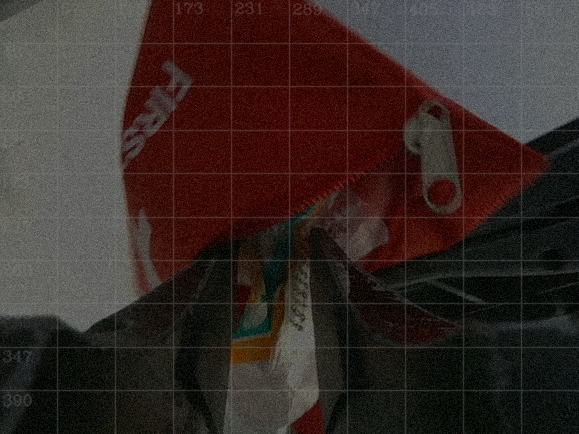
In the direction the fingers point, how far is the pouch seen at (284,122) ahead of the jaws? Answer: about 0.018 metres
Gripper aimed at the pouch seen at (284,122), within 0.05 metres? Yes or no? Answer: yes
